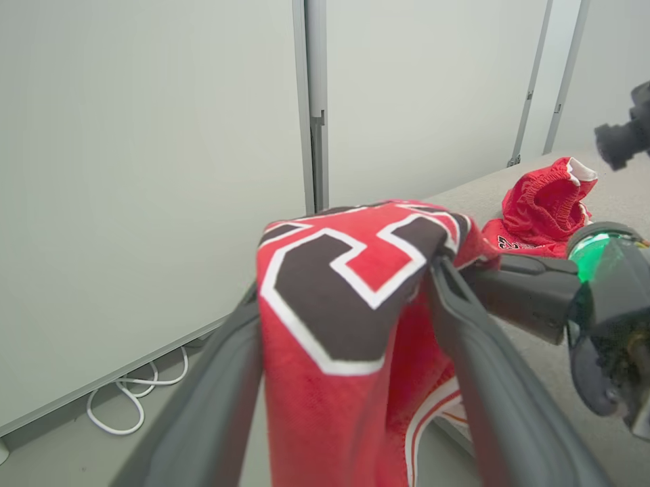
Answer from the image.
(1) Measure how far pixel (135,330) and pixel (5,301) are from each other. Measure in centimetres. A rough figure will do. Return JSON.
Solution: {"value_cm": 20}
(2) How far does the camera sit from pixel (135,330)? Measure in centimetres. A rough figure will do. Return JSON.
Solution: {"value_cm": 67}
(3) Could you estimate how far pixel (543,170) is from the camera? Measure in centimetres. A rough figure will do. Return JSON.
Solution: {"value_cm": 43}
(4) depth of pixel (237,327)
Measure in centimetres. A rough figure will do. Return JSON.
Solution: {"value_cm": 8}
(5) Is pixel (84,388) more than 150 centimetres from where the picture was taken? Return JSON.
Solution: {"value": false}
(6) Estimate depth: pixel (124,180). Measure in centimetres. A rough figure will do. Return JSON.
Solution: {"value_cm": 56}
